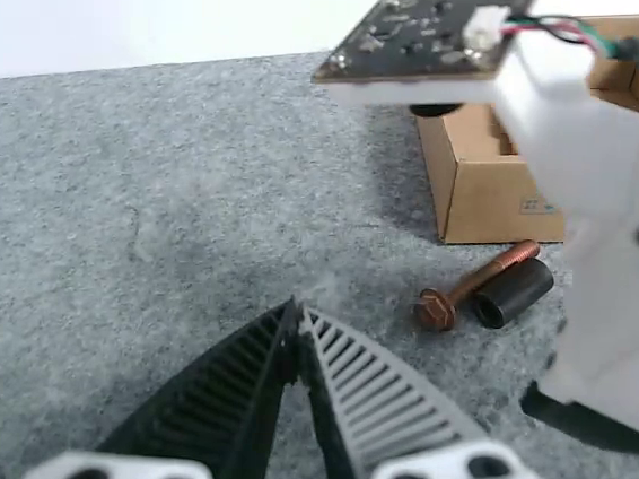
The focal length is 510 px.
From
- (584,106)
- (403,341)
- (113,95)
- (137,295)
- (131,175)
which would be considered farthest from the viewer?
(113,95)

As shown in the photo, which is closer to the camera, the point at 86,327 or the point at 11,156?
the point at 86,327

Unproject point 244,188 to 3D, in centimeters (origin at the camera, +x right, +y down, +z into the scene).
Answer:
(-4.4, -3.0, 30.1)

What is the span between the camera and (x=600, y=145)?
0.099 m

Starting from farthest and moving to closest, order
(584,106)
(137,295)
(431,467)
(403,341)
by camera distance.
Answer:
(137,295)
(403,341)
(584,106)
(431,467)

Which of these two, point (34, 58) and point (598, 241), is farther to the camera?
point (34, 58)

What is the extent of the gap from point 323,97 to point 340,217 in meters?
0.128

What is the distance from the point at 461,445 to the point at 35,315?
0.226m

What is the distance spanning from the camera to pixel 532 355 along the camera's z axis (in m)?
0.210

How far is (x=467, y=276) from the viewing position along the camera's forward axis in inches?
9.14

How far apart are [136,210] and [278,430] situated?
159 millimetres

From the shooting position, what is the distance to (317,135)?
13.16 inches

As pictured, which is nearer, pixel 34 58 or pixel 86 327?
pixel 86 327

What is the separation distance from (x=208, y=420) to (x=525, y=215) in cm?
19.4

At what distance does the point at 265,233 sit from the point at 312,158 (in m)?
0.069

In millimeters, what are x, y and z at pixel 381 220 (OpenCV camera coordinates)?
(33, -10, 273)

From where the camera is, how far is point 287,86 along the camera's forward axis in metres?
0.382

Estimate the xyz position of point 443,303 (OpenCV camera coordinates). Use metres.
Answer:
(0.052, 0.027, 0.213)

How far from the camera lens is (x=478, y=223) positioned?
24.3 centimetres

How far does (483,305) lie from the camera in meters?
0.220

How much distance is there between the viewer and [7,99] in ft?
1.294

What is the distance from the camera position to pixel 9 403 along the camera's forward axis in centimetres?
21.2

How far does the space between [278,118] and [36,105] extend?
0.613 feet
